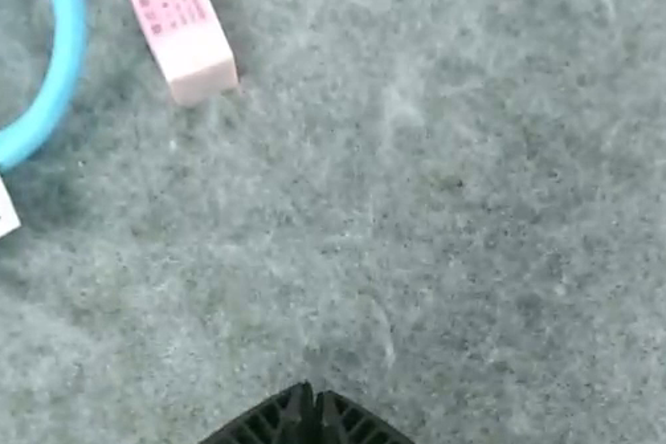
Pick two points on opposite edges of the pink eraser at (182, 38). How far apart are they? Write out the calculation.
True size: about 1.6 cm
Edges: (151, 53), (218, 23)
Apparent size = sqrt((218 - 151)^2 + (53 - 23)^2) = 73 px
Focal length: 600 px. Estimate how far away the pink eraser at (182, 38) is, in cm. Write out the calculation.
Depth = focal length * true size / apparent size = 600 * 1.6 / 73 = 13.2 cm
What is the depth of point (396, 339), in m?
0.139
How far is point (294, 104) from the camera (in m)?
0.142
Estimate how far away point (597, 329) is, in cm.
14.3
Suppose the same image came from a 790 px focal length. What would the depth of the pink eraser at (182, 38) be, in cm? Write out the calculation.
Depth = focal length * true size / apparent size = 790 * 1.6 / 73 = 17.3 cm
